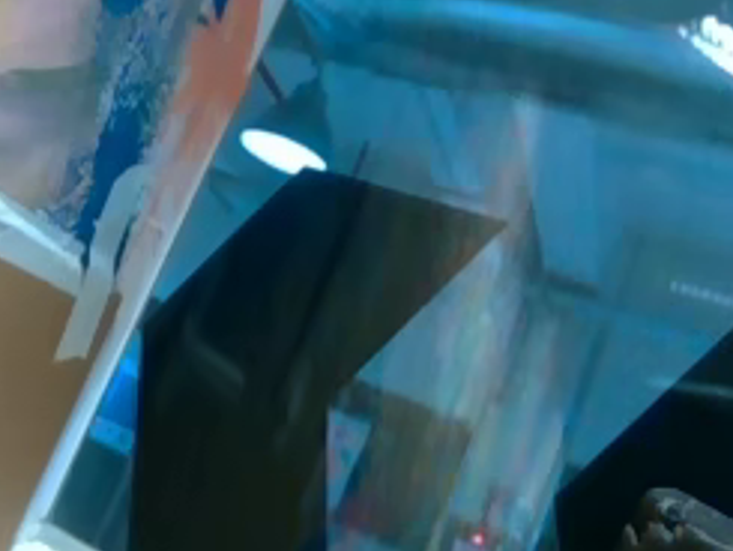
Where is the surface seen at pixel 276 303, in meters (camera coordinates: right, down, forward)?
(-0.091, 0.027, 0.959)

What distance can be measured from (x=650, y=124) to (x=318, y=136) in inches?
12.05

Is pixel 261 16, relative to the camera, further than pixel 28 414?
Yes

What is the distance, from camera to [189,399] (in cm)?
94.7

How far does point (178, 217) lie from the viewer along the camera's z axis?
0.99m

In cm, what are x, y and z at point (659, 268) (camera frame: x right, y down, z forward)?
(24.0, -0.9, 89.9)

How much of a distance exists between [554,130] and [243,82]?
1.045 ft

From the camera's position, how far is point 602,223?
92.0 centimetres

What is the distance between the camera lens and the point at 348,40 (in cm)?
103.1

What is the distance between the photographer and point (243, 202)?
100.0cm

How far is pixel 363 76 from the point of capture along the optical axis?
1.01 metres

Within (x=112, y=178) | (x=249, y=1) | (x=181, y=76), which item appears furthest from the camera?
(x=249, y=1)

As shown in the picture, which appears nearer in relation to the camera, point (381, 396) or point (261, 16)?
point (381, 396)

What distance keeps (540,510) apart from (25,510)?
17.93 inches

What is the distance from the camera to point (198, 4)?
904mm

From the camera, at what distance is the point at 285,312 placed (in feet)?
3.13

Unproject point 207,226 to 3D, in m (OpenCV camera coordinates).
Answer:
(-0.166, -0.051, 1.001)

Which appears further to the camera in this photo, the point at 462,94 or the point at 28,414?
the point at 462,94

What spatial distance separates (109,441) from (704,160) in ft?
1.98

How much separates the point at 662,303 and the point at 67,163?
0.51m

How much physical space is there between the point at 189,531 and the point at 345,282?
274 millimetres

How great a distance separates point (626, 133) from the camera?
3.092 feet

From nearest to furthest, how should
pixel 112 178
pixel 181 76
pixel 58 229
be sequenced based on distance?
pixel 58 229
pixel 112 178
pixel 181 76
